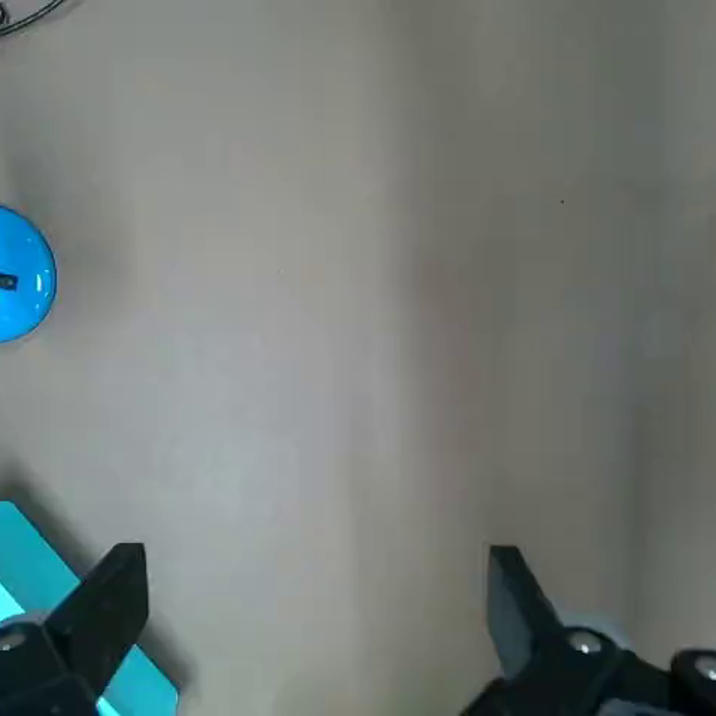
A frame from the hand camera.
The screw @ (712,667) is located 93 mm from the end effector's fingertips.
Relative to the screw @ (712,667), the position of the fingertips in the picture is higher.
